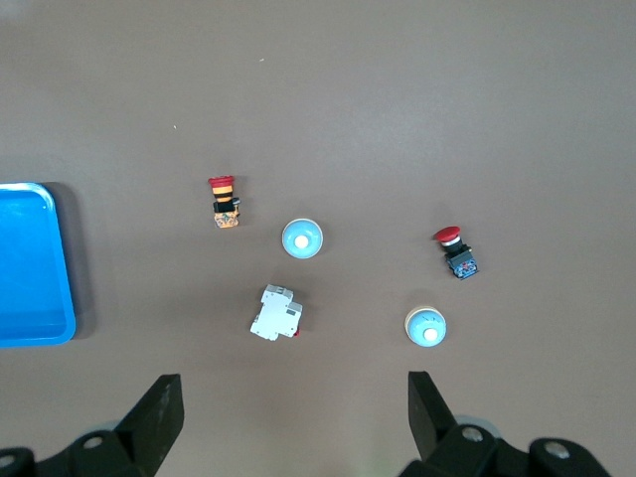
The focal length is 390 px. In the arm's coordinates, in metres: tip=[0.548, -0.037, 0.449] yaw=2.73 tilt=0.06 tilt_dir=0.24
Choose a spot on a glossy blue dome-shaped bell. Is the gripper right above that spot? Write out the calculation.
Glossy blue dome-shaped bell: pixel (301, 234)
Where the gripper would land: (324, 233)
Gap right in the picture ~ -0.033 m
Gap up in the picture ~ 0.004 m
Picture right, in the arm's axes = (cos(yaw), sin(yaw)) = (cos(2.73), sin(2.73)) = (-0.916, 0.400)
Picture up, in the arm's axes = (-sin(yaw), cos(yaw)) = (-0.400, -0.916)
Move = gap right * picture right + gap up * picture up = -0.033 * (-0.916, 0.400) + 0.004 * (-0.400, -0.916) = (0.029, -0.017) m
Target = tip + move = (0.548, -0.037) + (0.029, -0.017) = (0.577, -0.054) m
Distance to move = sqrt(0.029**2 + (-0.017)**2) = 0.034 m
Lined up (within 0.02 m)? 0.034 >= 0.02, so no
